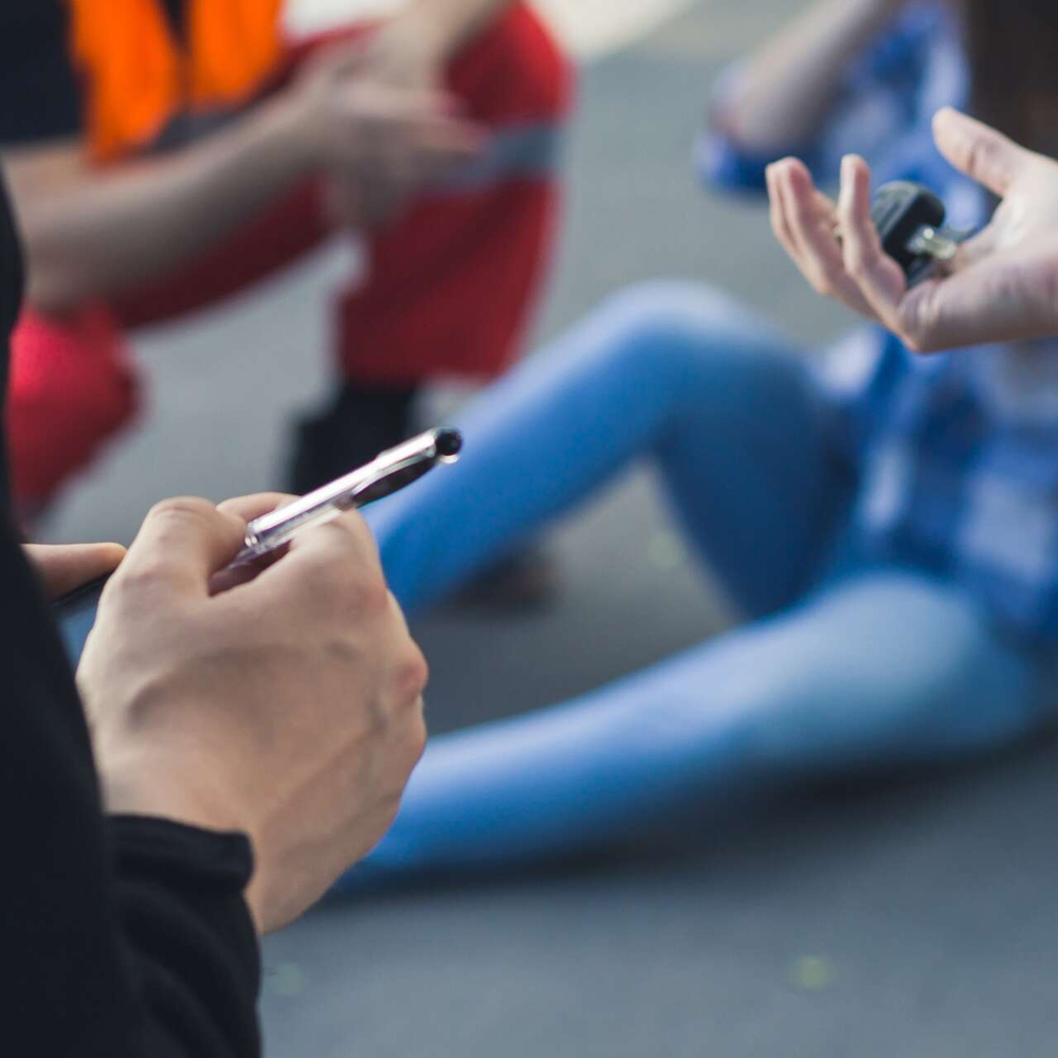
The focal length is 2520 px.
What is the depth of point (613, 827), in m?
1.367
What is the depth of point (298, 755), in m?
0.826
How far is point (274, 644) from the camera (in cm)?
81.9
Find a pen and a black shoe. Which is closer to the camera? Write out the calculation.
Pen: pixel (329, 498), depth ≈ 83.6 cm
Black shoe: pixel (348, 434), depth ≈ 167.4 cm
Compare the depths: 83.6 < 167.4
Closer to the camera: pen
